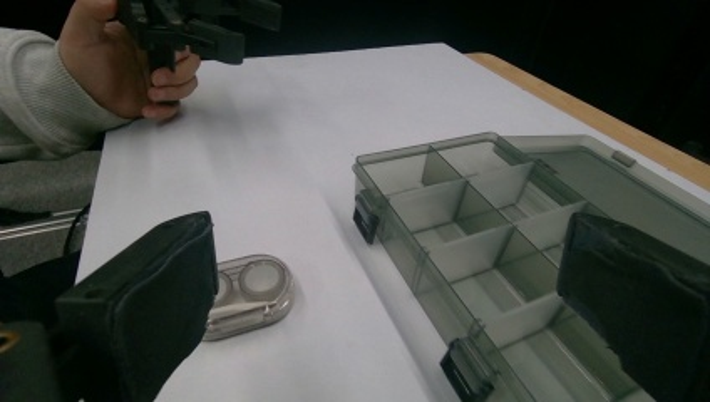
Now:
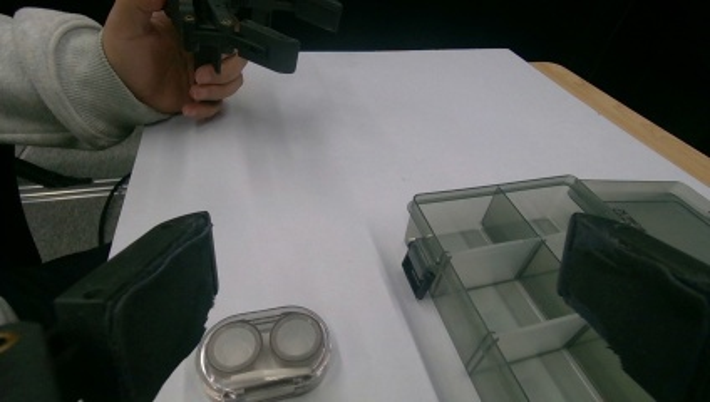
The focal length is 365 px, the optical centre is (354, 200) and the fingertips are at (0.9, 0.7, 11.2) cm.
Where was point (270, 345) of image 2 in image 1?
[239, 286]
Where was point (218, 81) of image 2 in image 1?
[174, 82]
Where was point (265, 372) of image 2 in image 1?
[236, 306]
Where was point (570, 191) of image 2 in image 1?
[494, 147]
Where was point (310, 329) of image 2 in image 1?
[274, 271]
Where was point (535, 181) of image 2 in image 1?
[461, 139]
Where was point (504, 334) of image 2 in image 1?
[434, 248]
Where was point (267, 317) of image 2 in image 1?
[235, 266]
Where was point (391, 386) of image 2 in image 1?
[348, 310]
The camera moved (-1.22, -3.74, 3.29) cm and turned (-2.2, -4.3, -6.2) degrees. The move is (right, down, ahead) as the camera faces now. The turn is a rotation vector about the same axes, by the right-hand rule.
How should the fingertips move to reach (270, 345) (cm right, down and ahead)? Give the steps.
Match in image 1: (239, 286)
Lens distortion: small
Without the rotation = (239, 286) rotated by (2.2, 4.3, 6.2) degrees = (262, 259)
Parallax in y = 259 - 345 = -86 px
Pixels from centre = 259 - 200 = 59 px
Depth = (focal length * move down - pixels from centre * move ahead) / parallax = (365 * (-3.74) - 59 * 3.29) / (-86) = (-1365.1 - 194.11) / (-86) = -1559.21 / (-86) = 18.1 cm
Right of the camera = (x - centre x) * depth / focal length = (270 - 354) * 18.1 / 365 = -4.2 cm
Down from the camera = (y - centre y) * depth / focal length = (345 - 200) * 18.1 / 365 = 7.2 cm
From the fingertips = (right, down, depth) - fingertips = (-4.2, 7.2, 18.1) - (0.9, 0.7, 11.2) = (-5.1, 6.5, 6.9) cm
Between the fingers? no
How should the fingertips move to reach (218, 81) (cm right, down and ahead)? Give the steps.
Match in image 1: (174, 82)
Lens distortion: small
Without the rotation = (174, 82) rotated by (2.2, 4.3, 6.2) degrees = (219, 53)
Parallax in y = 53 - 81 = -28 px
Pixels from centre = 53 - 200 = -147 px
Depth = (focal length * move down - pixels from centre * move ahead) / parallax = (365 * (-3.74) - (-147) * 3.29) / (-28) = (-1365.1 - (-483.63)) / (-28) = -881.47 / (-28) = 31.5 cm
Right of the camera = (x - centre x) * depth / focal length = (218 - 354) * 31.5 / 365 = -11.7 cm
Down from the camera = (y - centre y) * depth / focal length = (81 - 200) * 31.5 / 365 = -10.3 cm
From the fingertips = (right, down, depth) - fingertips = (-11.7, -10.3, 31.5) - (0.9, 0.7, 11.2) = (-12.6, -11.0, 20.3) cm
Between the fingers? no
